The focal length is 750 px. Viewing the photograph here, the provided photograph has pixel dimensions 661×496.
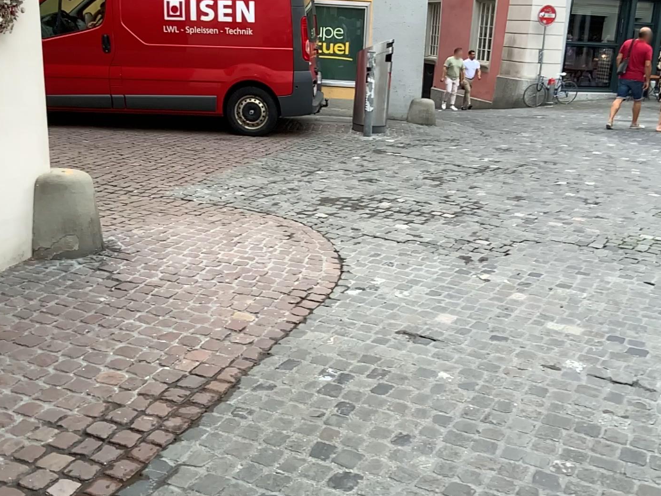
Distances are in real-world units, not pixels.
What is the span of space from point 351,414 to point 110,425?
897mm

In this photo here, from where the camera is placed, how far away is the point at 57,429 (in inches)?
110

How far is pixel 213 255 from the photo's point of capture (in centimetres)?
474

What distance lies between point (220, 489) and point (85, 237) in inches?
98.4

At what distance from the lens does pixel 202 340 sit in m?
3.59

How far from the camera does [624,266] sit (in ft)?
15.6

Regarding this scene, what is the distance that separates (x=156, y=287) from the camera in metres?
4.18

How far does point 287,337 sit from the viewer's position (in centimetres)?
368

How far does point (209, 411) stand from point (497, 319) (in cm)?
163

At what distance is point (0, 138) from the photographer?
4129mm

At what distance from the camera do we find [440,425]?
284cm

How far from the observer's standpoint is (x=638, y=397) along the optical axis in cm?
304

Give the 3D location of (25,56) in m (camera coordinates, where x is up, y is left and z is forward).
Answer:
(1.05, 1.68, 4.22)

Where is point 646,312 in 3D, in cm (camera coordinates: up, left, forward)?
(-35, -169, 398)

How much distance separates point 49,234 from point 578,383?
3045 mm

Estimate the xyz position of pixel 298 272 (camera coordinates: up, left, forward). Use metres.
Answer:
(-0.15, 0.19, 4.56)
